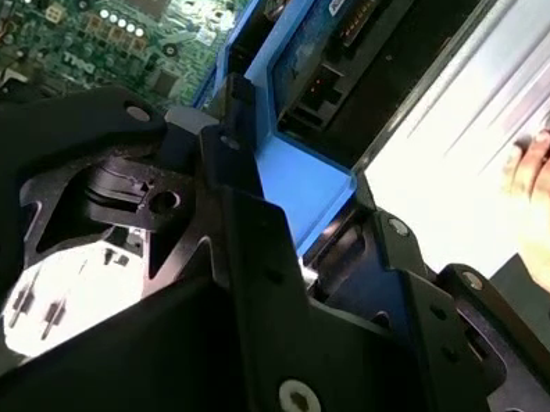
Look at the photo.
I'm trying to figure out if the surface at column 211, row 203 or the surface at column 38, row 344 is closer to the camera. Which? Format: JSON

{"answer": "surface at column 211, row 203"}

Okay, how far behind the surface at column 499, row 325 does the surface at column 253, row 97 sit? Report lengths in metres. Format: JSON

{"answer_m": 0.038}

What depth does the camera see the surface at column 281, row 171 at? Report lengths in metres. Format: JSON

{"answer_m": 0.135}

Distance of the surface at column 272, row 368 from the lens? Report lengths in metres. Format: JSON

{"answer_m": 0.070}

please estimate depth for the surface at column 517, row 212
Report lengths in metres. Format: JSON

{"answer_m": 0.506}

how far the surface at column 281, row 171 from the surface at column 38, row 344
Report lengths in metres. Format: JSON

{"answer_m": 0.591}

